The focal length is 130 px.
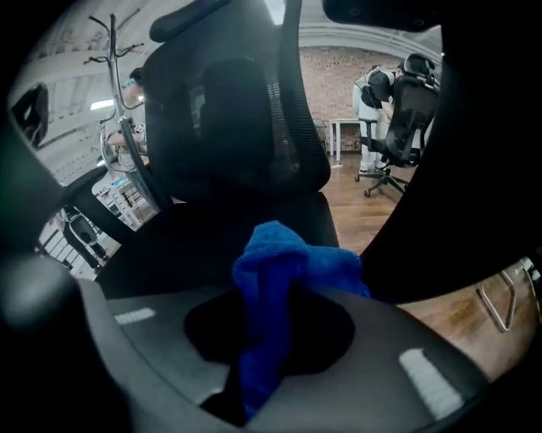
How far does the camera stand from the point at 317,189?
0.845 feet

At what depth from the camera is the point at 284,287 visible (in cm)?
8.3

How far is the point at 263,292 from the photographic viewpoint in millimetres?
81

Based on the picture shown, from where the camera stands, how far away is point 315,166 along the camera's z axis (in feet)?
0.702

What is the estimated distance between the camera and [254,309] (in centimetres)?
7.9

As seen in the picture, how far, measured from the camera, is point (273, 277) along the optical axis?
83mm

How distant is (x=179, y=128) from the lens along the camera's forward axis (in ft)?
0.654

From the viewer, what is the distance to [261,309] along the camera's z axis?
7.9cm

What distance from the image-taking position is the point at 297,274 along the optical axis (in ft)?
0.285
